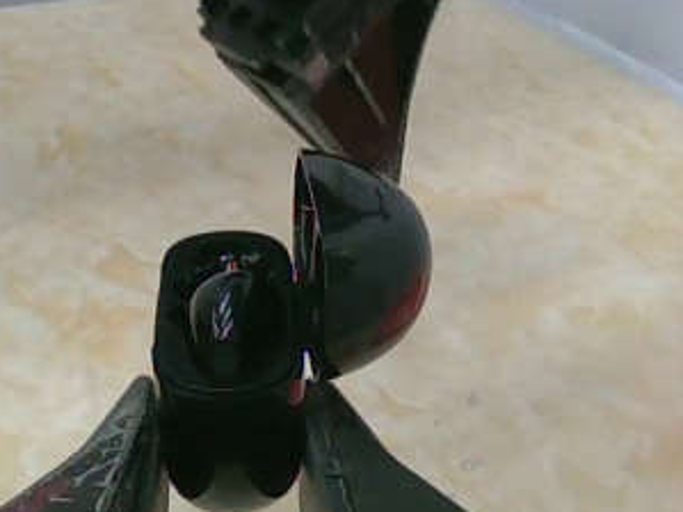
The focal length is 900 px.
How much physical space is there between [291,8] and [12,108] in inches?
12.22

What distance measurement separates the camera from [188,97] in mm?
587

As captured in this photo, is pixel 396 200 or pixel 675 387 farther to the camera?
pixel 675 387

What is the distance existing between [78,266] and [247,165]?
0.136 meters

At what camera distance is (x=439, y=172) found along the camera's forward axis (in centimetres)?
55.4

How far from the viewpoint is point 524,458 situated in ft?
1.231

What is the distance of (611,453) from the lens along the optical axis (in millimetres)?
385

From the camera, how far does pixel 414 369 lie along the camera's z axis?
0.408 m

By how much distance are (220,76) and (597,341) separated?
31.4 cm

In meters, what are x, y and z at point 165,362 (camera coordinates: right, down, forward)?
(-0.023, 0.014, 0.115)

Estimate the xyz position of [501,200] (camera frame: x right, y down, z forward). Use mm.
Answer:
(94, -33, 540)

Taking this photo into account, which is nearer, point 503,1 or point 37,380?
point 37,380

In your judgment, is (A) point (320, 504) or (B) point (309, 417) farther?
(B) point (309, 417)

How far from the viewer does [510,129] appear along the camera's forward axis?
618 mm

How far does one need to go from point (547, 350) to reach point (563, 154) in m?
0.204

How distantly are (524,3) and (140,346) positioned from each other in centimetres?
55.2

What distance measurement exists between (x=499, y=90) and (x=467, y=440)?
35.2 centimetres

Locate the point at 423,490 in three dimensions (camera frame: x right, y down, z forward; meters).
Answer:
(0.009, 0.026, 0.098)

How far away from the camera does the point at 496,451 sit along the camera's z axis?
375 millimetres

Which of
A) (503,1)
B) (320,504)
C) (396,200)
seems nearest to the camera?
(320,504)

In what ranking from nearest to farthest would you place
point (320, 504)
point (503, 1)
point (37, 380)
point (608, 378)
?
point (320, 504), point (37, 380), point (608, 378), point (503, 1)

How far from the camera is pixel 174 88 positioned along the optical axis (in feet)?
1.941

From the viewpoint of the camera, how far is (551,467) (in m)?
0.373
